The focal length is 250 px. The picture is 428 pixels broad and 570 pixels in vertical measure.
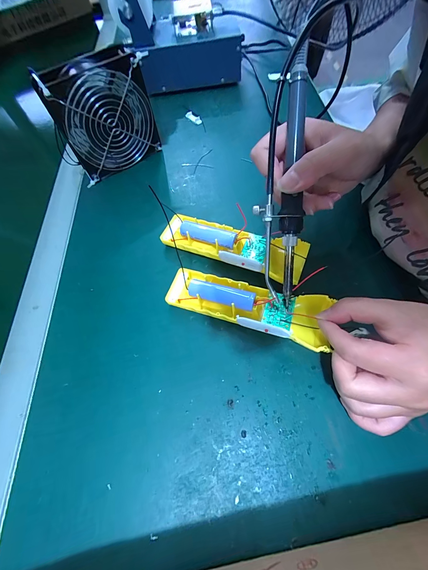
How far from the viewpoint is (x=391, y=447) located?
196mm

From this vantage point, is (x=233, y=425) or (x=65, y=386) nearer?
(x=233, y=425)

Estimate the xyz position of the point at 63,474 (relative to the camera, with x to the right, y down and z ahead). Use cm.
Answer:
(-12.5, 15.7, 20.3)

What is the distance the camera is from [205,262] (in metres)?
0.290

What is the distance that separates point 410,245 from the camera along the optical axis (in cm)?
23.8

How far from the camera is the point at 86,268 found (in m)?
0.300

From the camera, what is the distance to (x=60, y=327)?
26.5 cm

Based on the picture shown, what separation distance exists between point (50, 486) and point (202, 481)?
0.410 feet

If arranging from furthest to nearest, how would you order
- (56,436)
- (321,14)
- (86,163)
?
(321,14), (86,163), (56,436)

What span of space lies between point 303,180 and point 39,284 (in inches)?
11.91

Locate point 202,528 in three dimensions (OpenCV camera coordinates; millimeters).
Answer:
(-9, 182, 184)

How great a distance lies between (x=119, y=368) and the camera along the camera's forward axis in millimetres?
241

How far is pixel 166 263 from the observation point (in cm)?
29.4

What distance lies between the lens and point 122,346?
0.252m

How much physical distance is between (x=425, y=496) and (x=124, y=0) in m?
0.656

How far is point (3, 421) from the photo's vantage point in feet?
0.736

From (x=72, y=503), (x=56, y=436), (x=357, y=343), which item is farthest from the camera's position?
(x=56, y=436)

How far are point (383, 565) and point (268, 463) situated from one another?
81 mm

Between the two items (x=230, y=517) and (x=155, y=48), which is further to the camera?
(x=155, y=48)

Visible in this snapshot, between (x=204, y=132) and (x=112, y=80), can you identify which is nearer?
(x=112, y=80)

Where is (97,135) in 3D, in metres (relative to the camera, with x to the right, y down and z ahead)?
(-0.151, -0.195, 0.320)

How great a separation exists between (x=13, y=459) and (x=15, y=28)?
0.891m

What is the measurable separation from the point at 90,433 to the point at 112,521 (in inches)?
2.56
